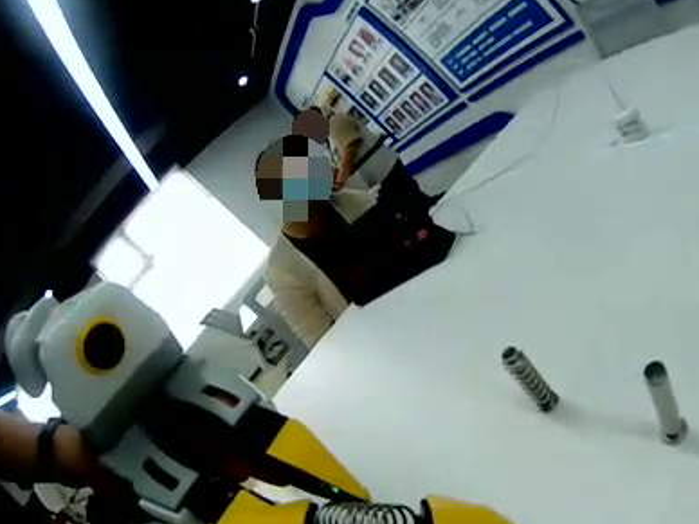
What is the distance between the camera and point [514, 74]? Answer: Roughly 219.4cm.
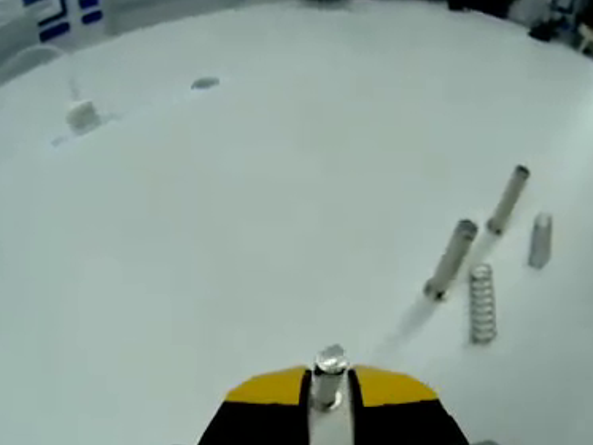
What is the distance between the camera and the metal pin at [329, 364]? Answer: Roughly 11.0cm.
